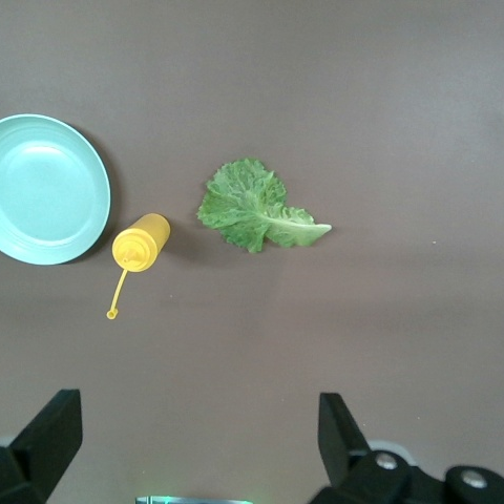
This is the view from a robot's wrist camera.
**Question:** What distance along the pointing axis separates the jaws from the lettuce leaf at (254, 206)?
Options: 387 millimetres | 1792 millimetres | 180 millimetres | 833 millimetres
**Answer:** 387 millimetres

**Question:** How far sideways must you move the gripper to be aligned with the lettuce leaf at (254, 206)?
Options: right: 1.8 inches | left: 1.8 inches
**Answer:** right: 1.8 inches

